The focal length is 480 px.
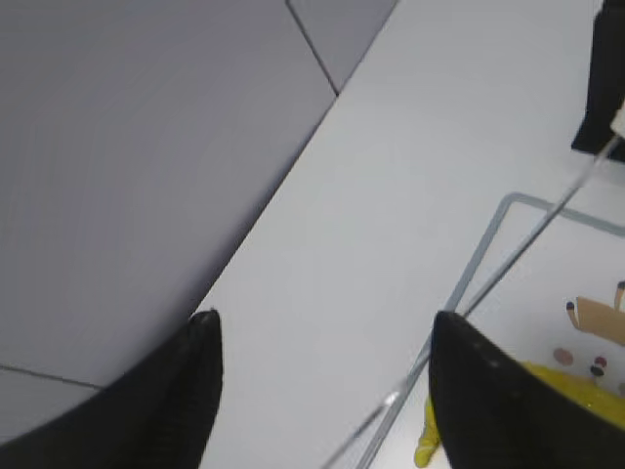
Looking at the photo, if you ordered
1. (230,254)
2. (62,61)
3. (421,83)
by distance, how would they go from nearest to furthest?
(62,61) < (421,83) < (230,254)

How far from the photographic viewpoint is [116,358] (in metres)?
0.481

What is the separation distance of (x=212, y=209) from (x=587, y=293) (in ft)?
1.114

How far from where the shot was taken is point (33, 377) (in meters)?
0.421

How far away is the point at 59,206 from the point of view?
1.213ft

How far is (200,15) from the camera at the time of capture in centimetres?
38.7

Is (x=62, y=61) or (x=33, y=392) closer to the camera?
(x=62, y=61)

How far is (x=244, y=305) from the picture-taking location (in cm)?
47.9

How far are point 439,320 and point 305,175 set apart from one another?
414mm

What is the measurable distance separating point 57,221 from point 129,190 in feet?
0.199

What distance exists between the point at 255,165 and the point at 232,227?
0.235 ft

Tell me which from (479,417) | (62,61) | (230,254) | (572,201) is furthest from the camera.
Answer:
(230,254)

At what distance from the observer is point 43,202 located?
0.358 meters

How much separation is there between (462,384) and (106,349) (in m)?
0.447

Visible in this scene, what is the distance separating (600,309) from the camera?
0.349m

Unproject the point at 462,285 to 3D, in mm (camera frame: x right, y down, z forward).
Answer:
(121, 54, 394)

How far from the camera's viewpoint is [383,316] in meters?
0.415

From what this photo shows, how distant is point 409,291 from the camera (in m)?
0.414

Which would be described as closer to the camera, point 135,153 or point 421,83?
point 135,153

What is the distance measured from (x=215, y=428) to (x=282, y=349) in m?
0.092

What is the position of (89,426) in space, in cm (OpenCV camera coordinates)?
(-3.3, 3.0, 7.0)

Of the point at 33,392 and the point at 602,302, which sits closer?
the point at 602,302

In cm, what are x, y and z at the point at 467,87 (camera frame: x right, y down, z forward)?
(15.0, -13.1, 47.5)
